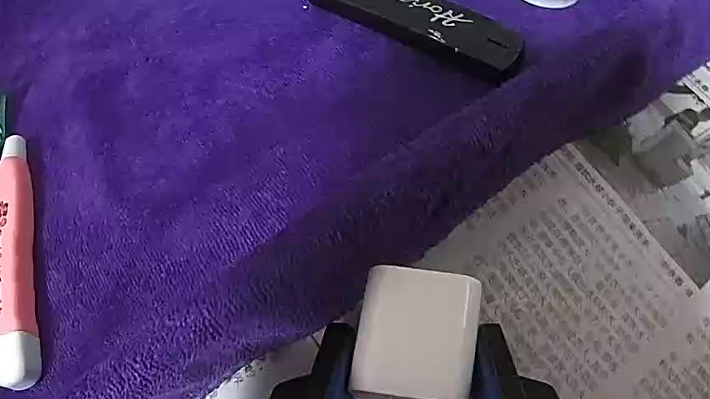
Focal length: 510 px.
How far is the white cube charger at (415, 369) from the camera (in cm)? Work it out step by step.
True size ~ 2.5 cm
Opposite edges: (352, 361), (471, 376)
Size in pixels = sqrt((471 - 352)**2 + (376 - 361)**2) = 120 px
Depth = focal length * true size / size in pixels = 510 * 2.5 / 120 = 10.6 cm
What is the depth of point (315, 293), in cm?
10.8
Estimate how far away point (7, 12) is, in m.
0.165
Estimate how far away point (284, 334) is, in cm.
11.0
